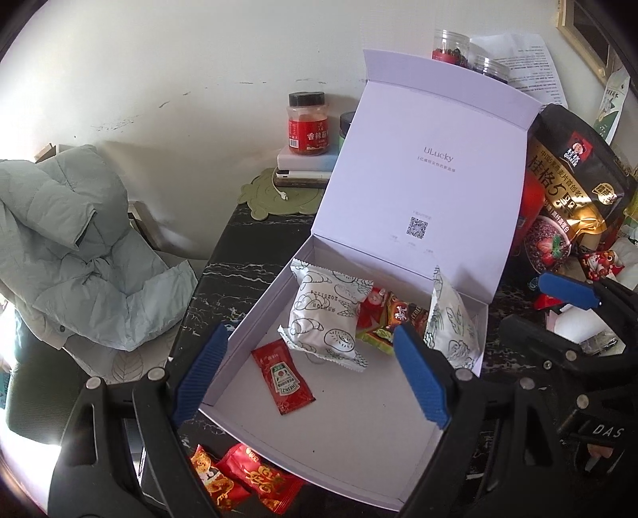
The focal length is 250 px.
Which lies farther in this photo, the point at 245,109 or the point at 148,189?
the point at 148,189

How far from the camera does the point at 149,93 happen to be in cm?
36.4

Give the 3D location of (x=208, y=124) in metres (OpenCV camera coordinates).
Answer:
(-0.216, -0.275, 0.428)

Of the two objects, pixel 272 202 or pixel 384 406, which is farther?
pixel 272 202

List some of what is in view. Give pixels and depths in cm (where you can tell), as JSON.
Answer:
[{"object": "tabletop", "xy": [247, 259], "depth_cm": 33.8}, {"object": "white box", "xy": [342, 430], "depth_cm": 19.0}, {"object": "ketchup sachet", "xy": [285, 375], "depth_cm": 22.3}, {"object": "padded jacket", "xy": [76, 255]}]

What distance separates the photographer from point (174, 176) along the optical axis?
538 mm

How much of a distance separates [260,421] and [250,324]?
3.96 inches

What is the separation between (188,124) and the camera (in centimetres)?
42.7

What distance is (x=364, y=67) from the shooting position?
0.313 meters

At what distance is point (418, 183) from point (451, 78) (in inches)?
5.58

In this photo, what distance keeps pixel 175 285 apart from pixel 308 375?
1.624ft

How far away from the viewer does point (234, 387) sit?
0.220 m

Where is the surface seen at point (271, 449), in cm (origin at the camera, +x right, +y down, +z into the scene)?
(-3.6, 17.6, 16.8)

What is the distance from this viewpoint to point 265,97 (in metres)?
0.379

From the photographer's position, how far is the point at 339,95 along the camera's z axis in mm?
360

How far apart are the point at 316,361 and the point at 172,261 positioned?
2.133ft

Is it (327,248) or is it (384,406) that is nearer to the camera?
(384,406)

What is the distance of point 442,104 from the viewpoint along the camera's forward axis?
0.743 ft
